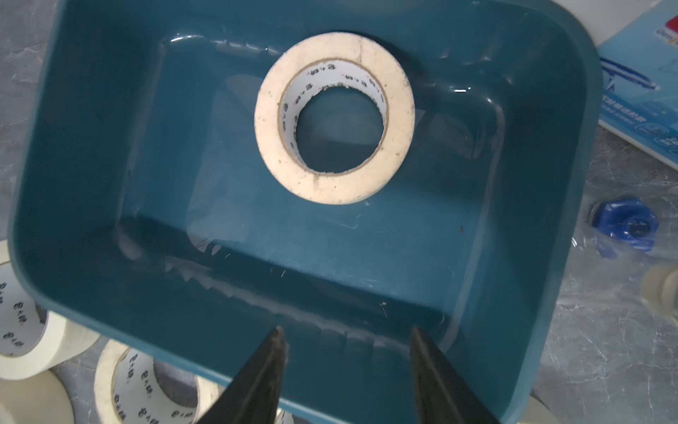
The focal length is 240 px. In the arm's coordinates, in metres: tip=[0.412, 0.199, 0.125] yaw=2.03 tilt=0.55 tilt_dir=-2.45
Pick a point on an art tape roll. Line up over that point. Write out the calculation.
Art tape roll: at (335, 59)
Spot straight below the gripper: (362, 278)
Offset right in the image: about -0.017 m
Offset up in the image: about 0.153 m
Image right, in the arm's axes = (cos(yaw), sin(yaw)) = (cos(2.03), sin(2.03)) = (-0.443, 0.896)
Image up, in the arm's axes = (-sin(yaw), cos(yaw)) = (-0.896, -0.443)
Move = offset right * image right + offset up * image up = -0.017 * (-0.443, 0.896) + 0.153 * (-0.896, -0.443) = (-0.130, -0.083) m
Target = tip + move = (0.412, 0.199) + (-0.130, -0.083) = (0.282, 0.116) m
Length of the move = sqrt((-0.130)^2 + (-0.083)^2) = 0.154 m
Already lined up (within 0.02 m)? 0.154 >= 0.02, so no
